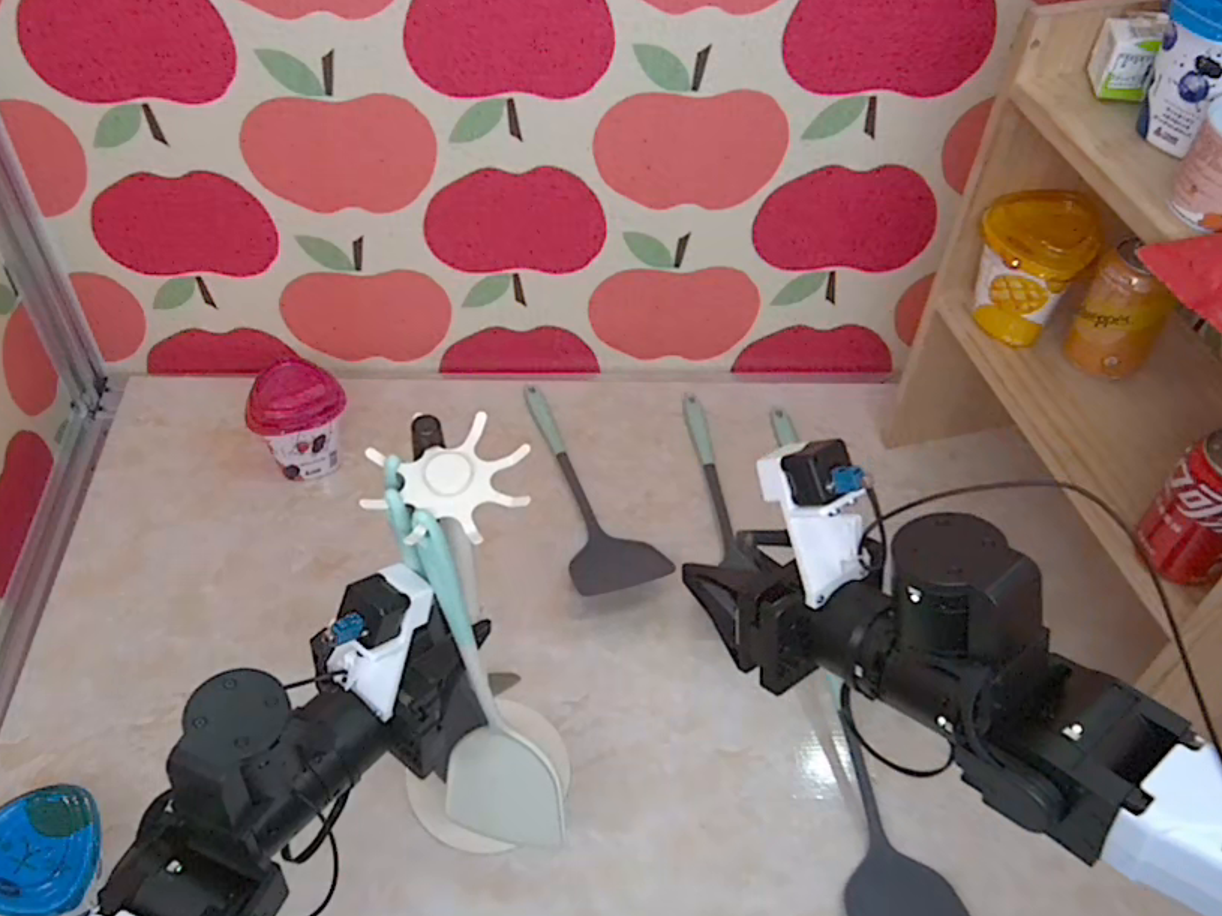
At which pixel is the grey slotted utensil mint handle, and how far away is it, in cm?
(898, 913), 88.3 cm
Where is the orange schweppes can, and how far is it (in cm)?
(1116, 318), 88.4 cm
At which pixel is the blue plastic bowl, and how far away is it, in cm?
(33, 853), 79.2 cm
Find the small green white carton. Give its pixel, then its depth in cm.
(1128, 45), 79.5 cm
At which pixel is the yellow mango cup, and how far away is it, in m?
(1036, 240), 0.909 m
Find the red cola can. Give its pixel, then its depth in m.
(1204, 513), 0.739 m
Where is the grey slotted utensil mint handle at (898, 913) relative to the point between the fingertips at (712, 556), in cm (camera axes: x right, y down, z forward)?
17.1, 29.7, 14.8
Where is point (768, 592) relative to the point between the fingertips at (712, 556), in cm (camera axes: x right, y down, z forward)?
2.0, 1.5, -8.6
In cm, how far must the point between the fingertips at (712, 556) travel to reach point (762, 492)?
10.3
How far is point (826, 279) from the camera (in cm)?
118.6
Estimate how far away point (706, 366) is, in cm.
127.8
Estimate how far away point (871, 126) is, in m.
1.05
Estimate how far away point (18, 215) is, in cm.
108.0
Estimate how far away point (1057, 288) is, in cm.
90.1
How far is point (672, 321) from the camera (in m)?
1.23
